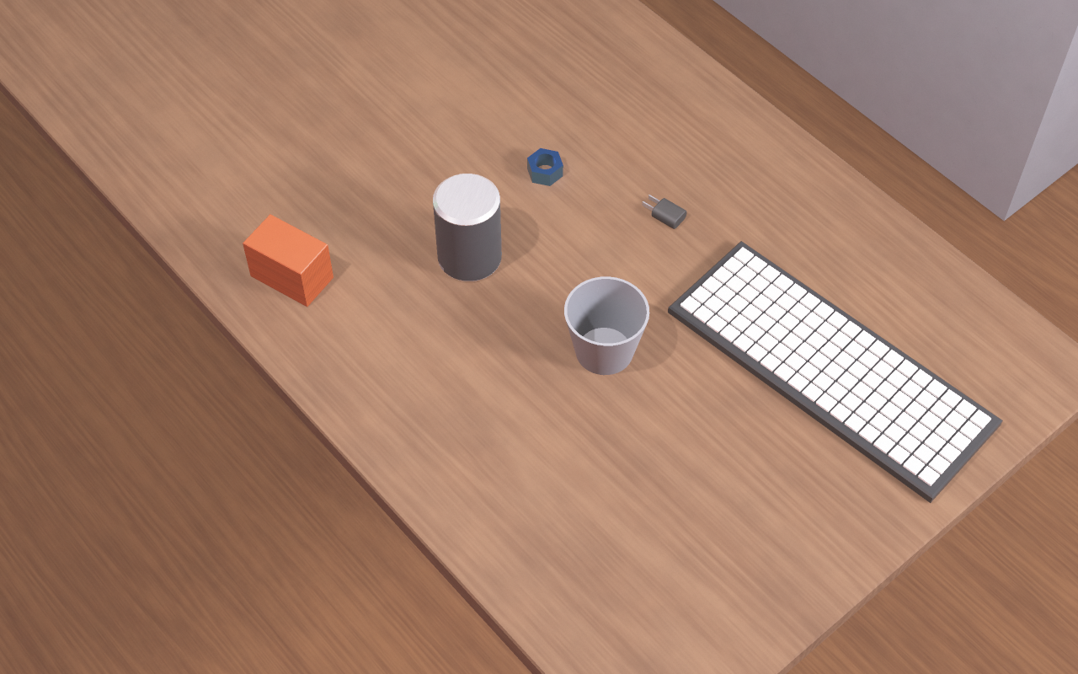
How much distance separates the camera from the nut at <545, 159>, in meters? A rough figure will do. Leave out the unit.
1.9

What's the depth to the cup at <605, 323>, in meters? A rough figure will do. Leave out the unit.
1.8

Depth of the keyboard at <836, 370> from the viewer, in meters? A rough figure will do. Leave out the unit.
1.7

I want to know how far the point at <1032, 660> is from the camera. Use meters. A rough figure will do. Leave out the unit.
2.4

